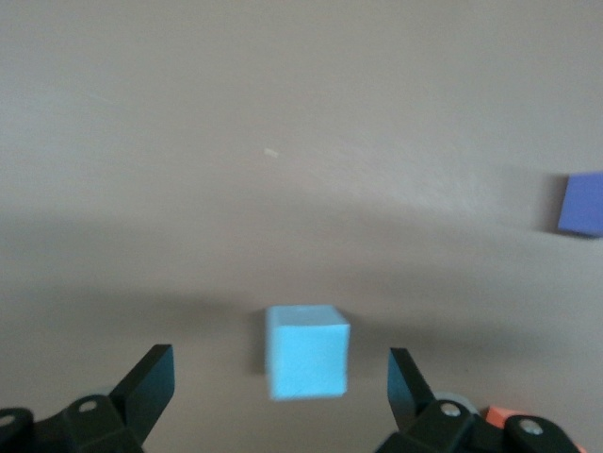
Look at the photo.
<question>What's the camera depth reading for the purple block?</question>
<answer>Around 36.4 centimetres</answer>
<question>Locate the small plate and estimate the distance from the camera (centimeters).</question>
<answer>Not in this picture</answer>
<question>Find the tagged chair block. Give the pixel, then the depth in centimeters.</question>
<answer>Not in this picture</answer>
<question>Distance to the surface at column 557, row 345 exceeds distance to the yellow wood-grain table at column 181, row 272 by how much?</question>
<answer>No yellow wood-grain table in this image</answer>
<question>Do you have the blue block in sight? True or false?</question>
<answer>True</answer>
